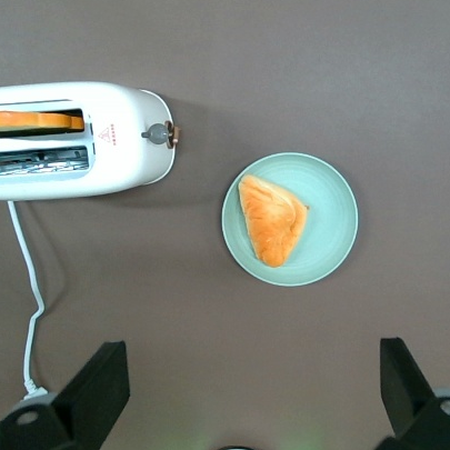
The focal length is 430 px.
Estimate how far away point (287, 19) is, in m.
0.616
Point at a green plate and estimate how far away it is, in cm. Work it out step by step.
Location: (336, 211)
Edges: (221, 219), (358, 219)
Apparent size = 358 - 221 = 137 px
Physical size ~ 20.3 cm
Distance = focal length * physical size / apparent size = 430 * 20.3 / 137 = 63.7 cm
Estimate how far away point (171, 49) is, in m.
0.621
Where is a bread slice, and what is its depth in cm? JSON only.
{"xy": [8, 121], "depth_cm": 41.9}
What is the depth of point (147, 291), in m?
0.665
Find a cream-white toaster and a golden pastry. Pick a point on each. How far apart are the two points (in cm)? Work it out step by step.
Cream-white toaster: pixel (123, 159), depth ~ 48.3 cm
Golden pastry: pixel (270, 220), depth ~ 60.1 cm
Offset in the image plane ~ 17.9 cm
Depth offset = 60.1 - 48.3 = 11.8 cm
Straight-line distance = sqrt(offset in the image plane**2 + depth offset**2) = sqrt(17.9**2 + 11.8**2) = 21.4 cm
